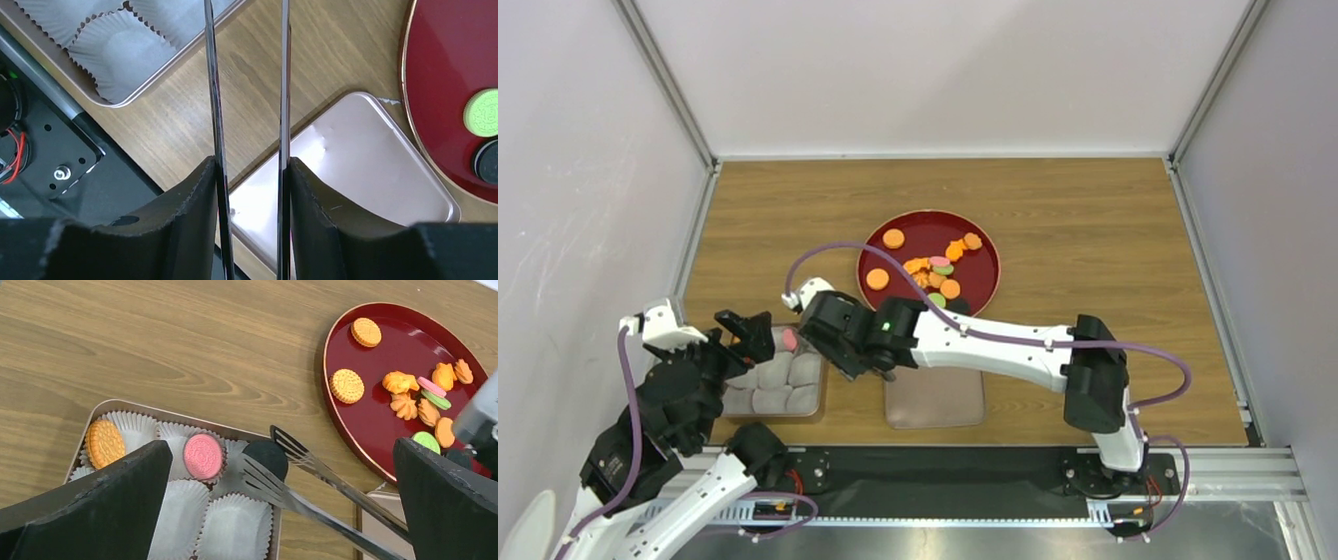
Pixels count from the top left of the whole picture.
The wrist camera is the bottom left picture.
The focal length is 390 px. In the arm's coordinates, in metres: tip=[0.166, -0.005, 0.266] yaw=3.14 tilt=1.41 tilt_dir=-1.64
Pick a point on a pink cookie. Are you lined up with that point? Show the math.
Pink cookie: at (202, 454)
Going straight down, the gripper lands at: (190, 545)
Error right in the picture ≈ 0.002 m
Error up in the picture ≈ 0.083 m
Picture right, in the arm's axes = (cos(yaw), sin(yaw)) = (cos(3.14), sin(3.14)) = (-1.000, 0.002)
Picture up, in the arm's axes = (-sin(yaw), cos(yaw)) = (-0.002, -1.000)
Move = error right × picture right + error up × picture up = 0.002 × (-1.000, 0.002) + 0.083 × (-0.002, -1.000) = (-0.002, -0.083) m
Target = tip + move = (0.166, -0.005) + (-0.002, -0.083) = (0.164, -0.088) m
Distance to move = √((-0.002)² + (-0.083)²) = 0.083 m
Lined up (within 0.02 m)? 0.083 ≥ 0.02, so no
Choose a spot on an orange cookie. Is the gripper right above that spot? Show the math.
Orange cookie: at (104, 443)
Going straight down, the gripper lands at: (190, 545)
Error right in the picture ≈ -0.085 m
Error up in the picture ≈ 0.082 m
Picture right, in the arm's axes = (cos(yaw), sin(yaw)) = (cos(3.14), sin(3.14)) = (-1.000, 0.002)
Picture up, in the arm's axes = (-sin(yaw), cos(yaw)) = (-0.002, -1.000)
Move = error right × picture right + error up × picture up = -0.085 × (-1.000, 0.002) + 0.082 × (-0.002, -1.000) = (0.085, -0.082) m
Target = tip + move = (0.166, -0.005) + (0.085, -0.082) = (0.251, -0.087) m
Distance to move = √(0.085² + (-0.082)²) = 0.118 m
Lined up (within 0.02 m)? 0.118 ≥ 0.02, so no
